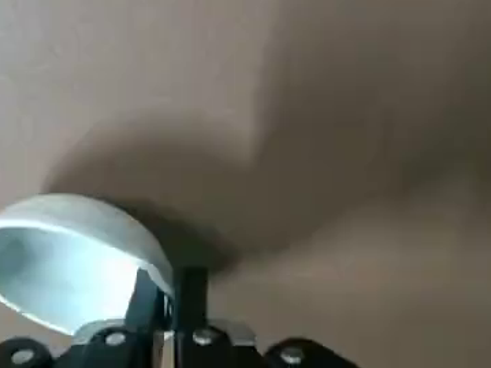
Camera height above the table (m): 0.120
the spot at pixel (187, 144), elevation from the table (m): 0.000
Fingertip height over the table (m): 0.015
